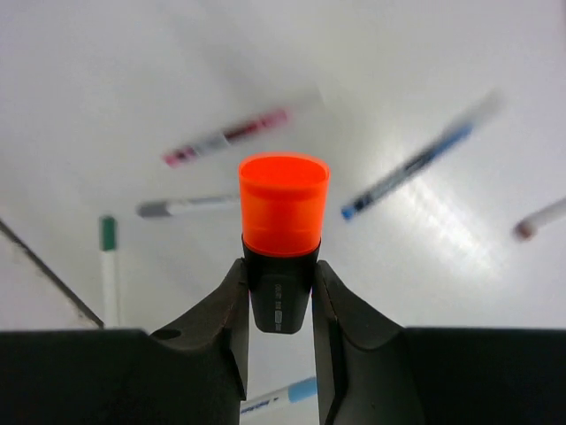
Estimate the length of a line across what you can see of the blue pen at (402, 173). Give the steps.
True size ≈ 14.1 cm
Edges: (344, 218), (500, 98)
Size in pixels = sqrt((500 - 344)^2 + (218 - 98)^2) = 197 px
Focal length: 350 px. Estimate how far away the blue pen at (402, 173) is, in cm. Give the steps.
Depth = focal length * true size / size in pixels = 350 * 14.1 / 197 = 25.1 cm
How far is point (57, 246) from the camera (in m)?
0.34
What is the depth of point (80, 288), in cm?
34.4
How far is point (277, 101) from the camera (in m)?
0.28
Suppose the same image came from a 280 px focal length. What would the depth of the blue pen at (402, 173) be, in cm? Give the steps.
Depth = focal length * true size / size in pixels = 280 * 14.1 / 197 = 20.0 cm
